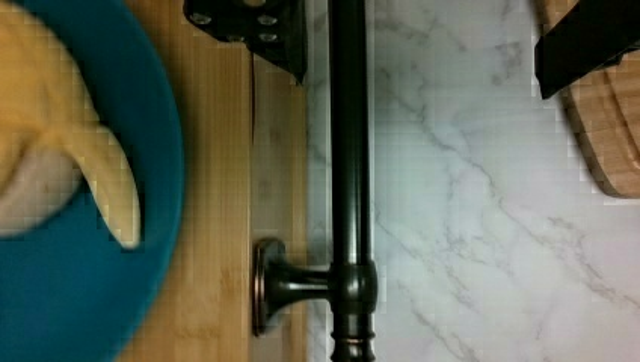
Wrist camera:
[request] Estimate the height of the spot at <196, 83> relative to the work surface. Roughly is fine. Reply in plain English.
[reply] It's 133 millimetres up.
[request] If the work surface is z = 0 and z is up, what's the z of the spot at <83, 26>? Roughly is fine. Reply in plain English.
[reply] It's 147 millimetres up.
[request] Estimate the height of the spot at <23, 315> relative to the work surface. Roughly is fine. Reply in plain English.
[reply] It's 136 millimetres up.
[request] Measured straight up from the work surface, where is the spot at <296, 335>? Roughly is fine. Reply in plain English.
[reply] Its height is 22 millimetres.
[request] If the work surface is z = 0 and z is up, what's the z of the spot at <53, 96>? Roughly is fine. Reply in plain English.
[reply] It's 171 millimetres up.
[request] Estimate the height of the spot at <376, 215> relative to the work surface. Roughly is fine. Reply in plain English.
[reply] It's 0 millimetres up.
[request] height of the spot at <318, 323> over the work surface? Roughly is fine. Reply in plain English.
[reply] It's 0 millimetres up.
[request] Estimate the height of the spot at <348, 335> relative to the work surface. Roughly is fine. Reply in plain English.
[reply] Its height is 92 millimetres.
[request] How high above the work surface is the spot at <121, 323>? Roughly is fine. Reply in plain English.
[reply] Its height is 152 millimetres.
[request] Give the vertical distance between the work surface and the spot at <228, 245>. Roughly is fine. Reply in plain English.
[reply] Its height is 132 millimetres.
